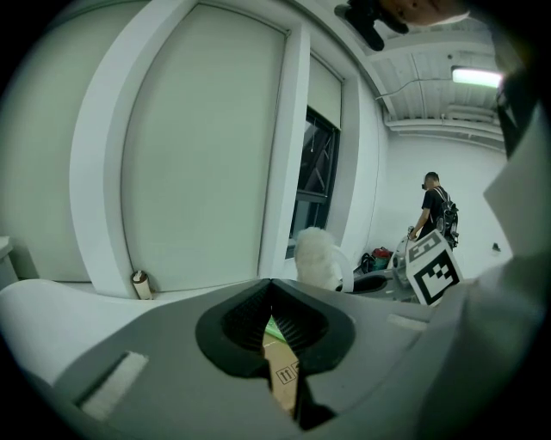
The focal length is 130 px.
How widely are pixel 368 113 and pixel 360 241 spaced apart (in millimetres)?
1675

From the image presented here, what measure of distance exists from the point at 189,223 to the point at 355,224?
1.60 m

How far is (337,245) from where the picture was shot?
1.31 meters

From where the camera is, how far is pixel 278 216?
721mm

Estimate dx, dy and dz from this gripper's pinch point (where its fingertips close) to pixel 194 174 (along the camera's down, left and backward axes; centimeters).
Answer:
(-27.2, 40.7, -47.0)

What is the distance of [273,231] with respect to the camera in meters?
0.76

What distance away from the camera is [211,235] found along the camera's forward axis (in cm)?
70.0

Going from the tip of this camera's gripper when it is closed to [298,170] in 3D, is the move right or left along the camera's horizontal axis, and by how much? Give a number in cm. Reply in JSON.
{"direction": "right", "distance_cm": 13.2}

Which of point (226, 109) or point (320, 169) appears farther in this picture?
point (320, 169)

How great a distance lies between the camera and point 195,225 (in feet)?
2.10

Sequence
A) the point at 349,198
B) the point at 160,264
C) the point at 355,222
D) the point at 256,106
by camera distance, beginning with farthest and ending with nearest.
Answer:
the point at 355,222 > the point at 349,198 > the point at 256,106 > the point at 160,264

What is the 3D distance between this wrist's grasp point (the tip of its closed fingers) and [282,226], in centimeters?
62.9

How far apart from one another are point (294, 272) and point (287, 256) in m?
0.27

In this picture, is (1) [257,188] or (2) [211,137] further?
(1) [257,188]

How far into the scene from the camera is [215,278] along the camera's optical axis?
766 mm

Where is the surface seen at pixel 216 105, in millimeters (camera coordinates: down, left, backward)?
(-610, 305, -534)

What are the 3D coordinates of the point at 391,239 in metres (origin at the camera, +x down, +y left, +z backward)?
(0.392, -2.159, -1.879)

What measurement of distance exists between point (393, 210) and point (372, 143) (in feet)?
4.46

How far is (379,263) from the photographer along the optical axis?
177.5cm

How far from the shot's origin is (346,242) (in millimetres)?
1337

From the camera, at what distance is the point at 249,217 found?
2.634 feet

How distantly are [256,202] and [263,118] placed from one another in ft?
1.79

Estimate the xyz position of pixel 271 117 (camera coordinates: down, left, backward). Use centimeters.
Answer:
(-65.8, 1.0, -72.1)

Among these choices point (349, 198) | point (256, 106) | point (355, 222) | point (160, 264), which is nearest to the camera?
point (160, 264)

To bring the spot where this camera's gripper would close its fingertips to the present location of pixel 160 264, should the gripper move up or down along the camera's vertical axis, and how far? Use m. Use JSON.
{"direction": "down", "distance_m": 0.204}

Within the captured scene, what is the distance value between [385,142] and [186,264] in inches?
115.36

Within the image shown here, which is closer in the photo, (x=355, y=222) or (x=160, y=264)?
(x=160, y=264)
